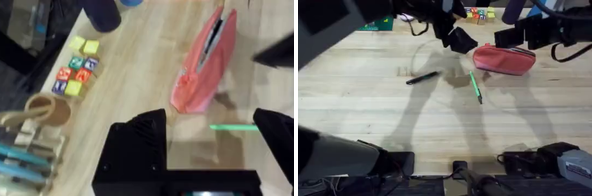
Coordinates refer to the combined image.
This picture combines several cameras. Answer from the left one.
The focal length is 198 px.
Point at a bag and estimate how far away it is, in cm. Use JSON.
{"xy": [204, 64], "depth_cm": 33.6}
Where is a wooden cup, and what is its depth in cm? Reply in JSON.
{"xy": [60, 112], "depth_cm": 39.2}
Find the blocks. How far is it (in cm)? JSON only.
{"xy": [82, 75], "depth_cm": 42.2}
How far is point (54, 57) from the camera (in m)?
1.499
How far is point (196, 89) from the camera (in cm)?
34.1
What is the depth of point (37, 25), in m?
1.520
